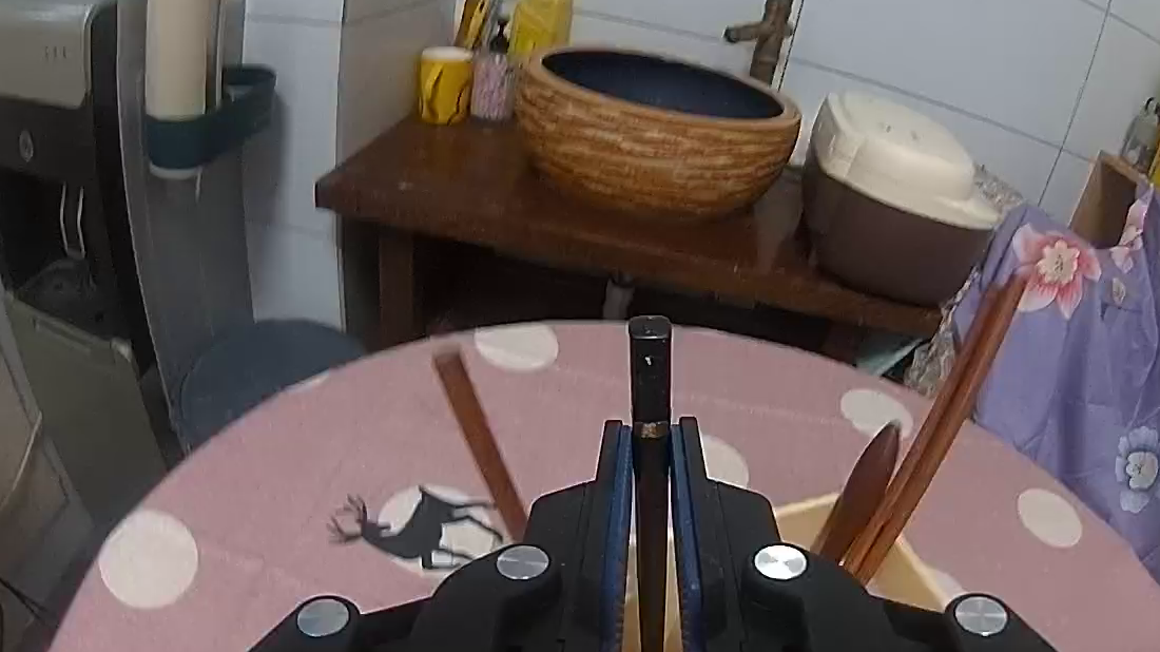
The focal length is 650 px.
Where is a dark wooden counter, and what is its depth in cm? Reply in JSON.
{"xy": [480, 197], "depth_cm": 76.0}
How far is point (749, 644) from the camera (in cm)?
6.6
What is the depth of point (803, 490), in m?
0.45
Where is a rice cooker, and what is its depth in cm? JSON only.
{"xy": [904, 197], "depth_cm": 65.0}
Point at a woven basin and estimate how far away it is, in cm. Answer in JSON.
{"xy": [654, 140], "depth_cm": 70.3}
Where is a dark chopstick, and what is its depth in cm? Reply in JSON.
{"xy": [651, 400], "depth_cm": 12.0}
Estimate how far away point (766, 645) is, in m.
0.07
